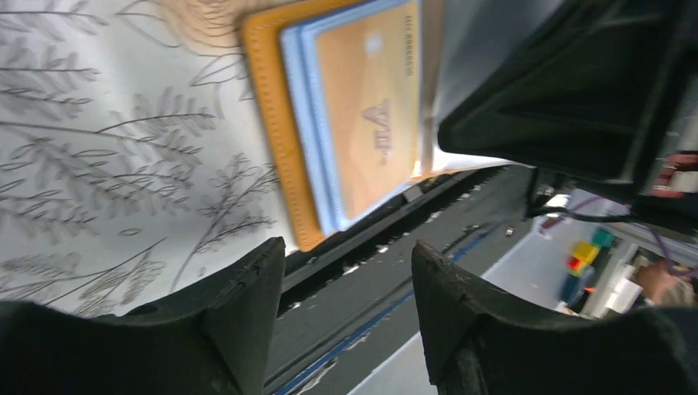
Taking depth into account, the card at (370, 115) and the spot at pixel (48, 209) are 0.12 metres apart.
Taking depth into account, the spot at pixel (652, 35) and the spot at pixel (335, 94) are 0.11 metres apart.
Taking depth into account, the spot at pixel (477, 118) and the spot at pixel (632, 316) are 0.13 metres apart.
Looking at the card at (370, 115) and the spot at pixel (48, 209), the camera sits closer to the spot at pixel (48, 209).
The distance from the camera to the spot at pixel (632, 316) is 0.04 metres.
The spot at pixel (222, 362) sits 0.08 metres from the camera.
